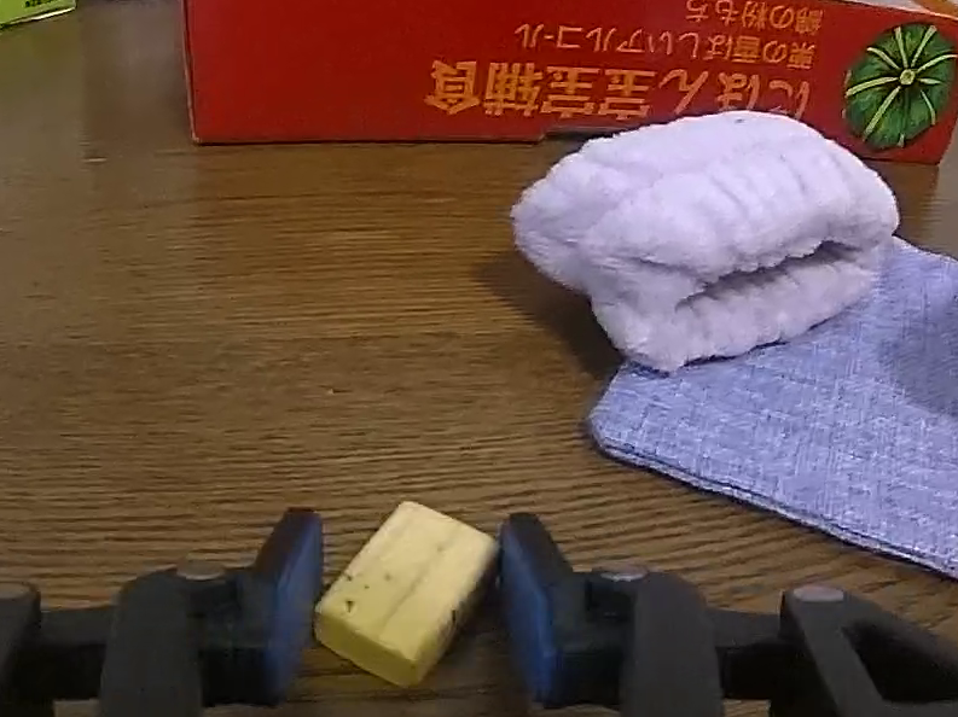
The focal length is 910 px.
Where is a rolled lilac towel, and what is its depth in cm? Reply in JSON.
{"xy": [708, 233], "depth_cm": 19.7}
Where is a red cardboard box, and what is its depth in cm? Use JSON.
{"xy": [539, 76], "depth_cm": 32.0}
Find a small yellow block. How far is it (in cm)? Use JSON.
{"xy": [405, 596], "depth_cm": 15.2}
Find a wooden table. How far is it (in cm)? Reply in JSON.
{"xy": [54, 355], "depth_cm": 22.3}
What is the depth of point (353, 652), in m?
0.151
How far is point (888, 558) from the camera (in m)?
0.172
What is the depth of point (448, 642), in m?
0.154
